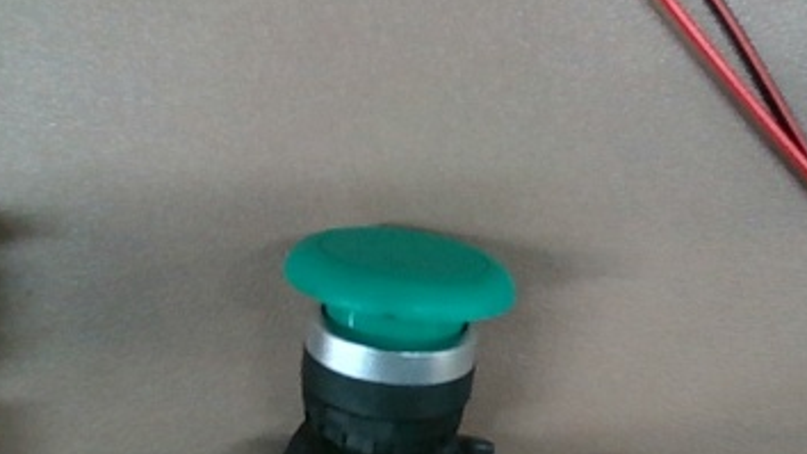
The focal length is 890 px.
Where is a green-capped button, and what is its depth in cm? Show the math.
Position in the image: (400, 288)
Edge pixels: (297, 288), (514, 288)
Apparent span = 514 - 297 = 217 px
Actual span ≈ 3.5 cm
Depth = focal length × actual span / apparent span = 890 × 3.5 / 217 = 14.4 cm
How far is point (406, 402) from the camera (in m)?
0.144
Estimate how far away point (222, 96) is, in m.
0.166
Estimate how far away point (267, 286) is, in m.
0.169
